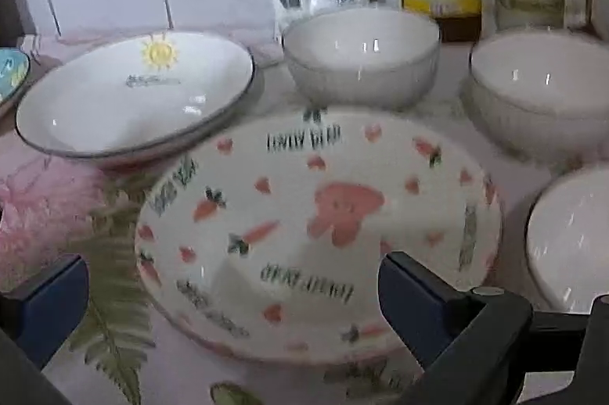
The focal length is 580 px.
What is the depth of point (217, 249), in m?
0.335
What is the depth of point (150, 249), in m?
0.315
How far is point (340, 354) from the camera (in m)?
0.243
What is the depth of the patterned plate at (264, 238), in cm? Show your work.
Physical size ~ 19.5 cm
Edge pixels: (137, 259), (501, 214)
Apparent size = sqrt((501 - 137)**2 + (259 - 214)**2) = 367 px
Depth = focal length * physical size / apparent size = 580 * 19.5 / 367 = 30.8 cm
